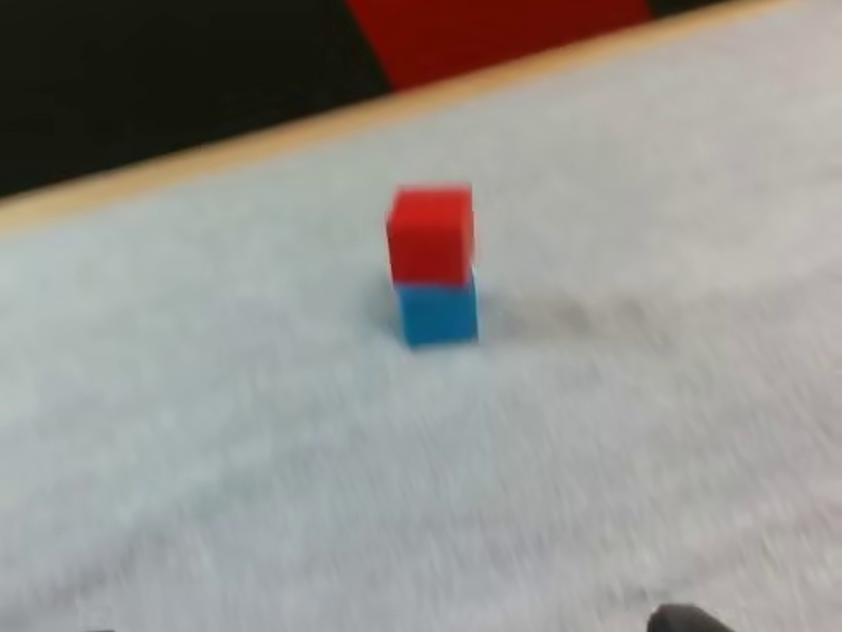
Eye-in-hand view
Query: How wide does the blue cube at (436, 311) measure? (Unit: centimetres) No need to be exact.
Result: 4
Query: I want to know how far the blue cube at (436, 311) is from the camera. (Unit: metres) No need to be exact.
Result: 0.53
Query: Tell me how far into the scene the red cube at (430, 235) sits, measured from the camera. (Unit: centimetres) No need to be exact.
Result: 50
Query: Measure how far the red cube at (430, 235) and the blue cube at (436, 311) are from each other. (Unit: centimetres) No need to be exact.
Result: 5
